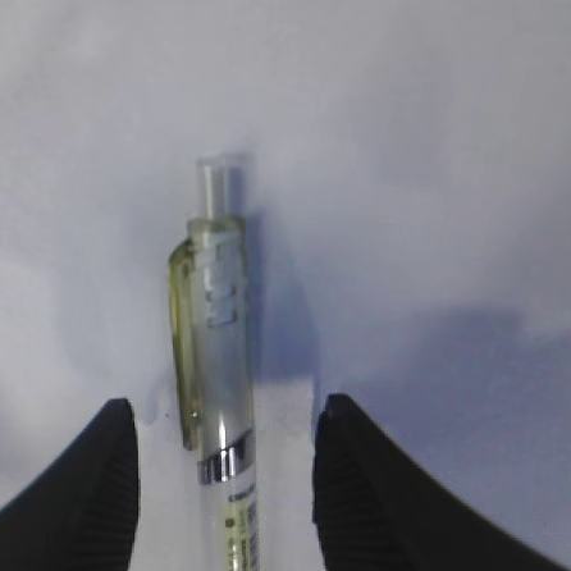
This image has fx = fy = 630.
Tell me the distance from the viewpoint to the pen seen at x=223, y=424. Roughly 12 centimeters
